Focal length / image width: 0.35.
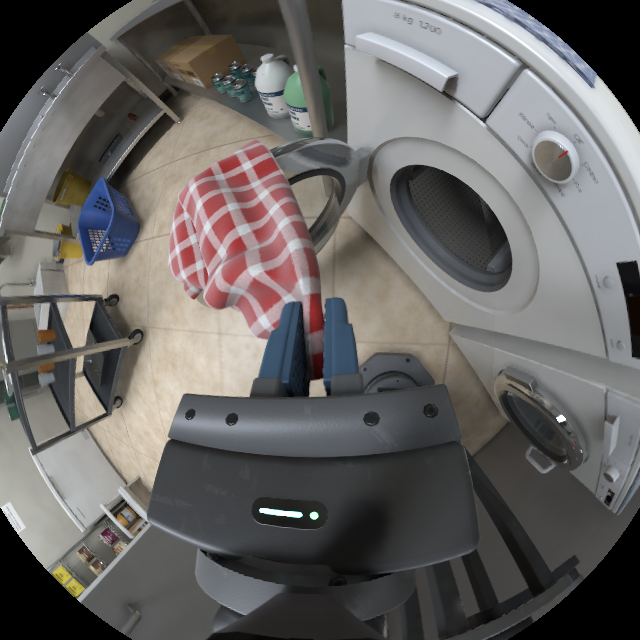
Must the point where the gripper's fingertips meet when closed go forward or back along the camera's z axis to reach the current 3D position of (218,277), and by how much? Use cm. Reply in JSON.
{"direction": "forward", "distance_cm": 2.6}

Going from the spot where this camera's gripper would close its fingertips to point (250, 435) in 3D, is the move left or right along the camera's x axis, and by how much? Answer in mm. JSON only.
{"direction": "left", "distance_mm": 20}

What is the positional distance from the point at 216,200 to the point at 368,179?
435 mm

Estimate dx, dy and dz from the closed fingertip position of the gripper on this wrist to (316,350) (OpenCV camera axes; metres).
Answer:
(-0.001, 0.012, -0.021)

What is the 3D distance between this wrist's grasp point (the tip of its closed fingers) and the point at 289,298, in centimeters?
2.6

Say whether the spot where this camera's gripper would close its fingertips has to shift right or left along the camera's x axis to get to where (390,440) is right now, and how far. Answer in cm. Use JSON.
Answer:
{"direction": "right", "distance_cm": 2.0}

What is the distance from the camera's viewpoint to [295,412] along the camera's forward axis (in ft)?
0.206

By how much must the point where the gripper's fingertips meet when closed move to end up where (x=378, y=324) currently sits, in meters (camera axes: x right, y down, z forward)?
(0.235, 0.015, 0.743)

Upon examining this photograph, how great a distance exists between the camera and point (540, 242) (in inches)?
7.17

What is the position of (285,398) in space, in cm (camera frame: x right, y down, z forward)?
(-1.1, 2.5, 6.7)

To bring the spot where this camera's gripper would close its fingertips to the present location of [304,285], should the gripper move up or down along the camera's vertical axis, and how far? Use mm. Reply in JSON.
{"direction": "up", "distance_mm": 20}

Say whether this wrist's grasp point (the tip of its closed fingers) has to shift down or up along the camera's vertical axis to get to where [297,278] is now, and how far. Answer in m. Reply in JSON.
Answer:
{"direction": "up", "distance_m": 0.025}

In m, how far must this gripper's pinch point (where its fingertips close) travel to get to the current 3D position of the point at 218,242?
0.130

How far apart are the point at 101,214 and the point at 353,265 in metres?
1.774

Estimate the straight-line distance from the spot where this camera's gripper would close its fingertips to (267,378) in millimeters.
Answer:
57

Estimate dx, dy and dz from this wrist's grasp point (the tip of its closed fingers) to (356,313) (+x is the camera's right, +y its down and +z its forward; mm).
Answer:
(146, -29, 749)

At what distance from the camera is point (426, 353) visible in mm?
861

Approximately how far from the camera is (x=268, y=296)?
0.491ft

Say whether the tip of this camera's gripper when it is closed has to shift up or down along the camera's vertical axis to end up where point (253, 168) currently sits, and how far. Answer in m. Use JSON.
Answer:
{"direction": "up", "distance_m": 0.171}

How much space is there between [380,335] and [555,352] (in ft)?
2.127
